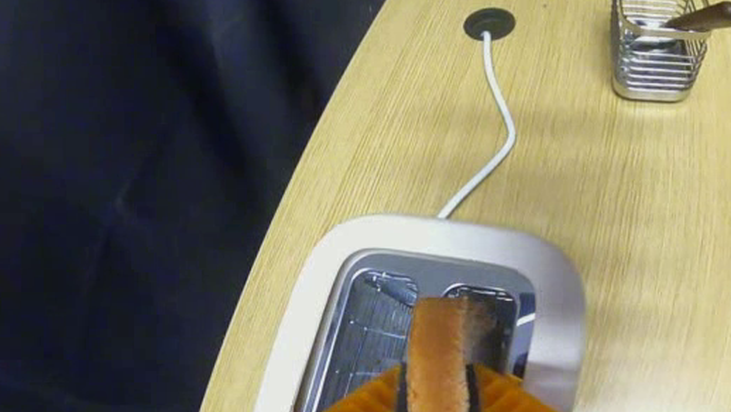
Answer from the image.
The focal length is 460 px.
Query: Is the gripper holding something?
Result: Yes, the gripper is holding a piece of bread.
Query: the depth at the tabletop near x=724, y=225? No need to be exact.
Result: 28 centimeters
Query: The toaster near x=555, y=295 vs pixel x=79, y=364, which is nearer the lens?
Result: the toaster near x=555, y=295
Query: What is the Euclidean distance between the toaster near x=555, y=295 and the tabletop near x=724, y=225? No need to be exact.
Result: 24 centimeters
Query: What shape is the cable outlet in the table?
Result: The cable outlet is round.
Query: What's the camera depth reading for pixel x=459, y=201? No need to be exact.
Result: 38 centimeters
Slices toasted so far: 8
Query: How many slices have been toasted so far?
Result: So far, 8 slices have been toasted.
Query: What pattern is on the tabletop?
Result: Wood grain
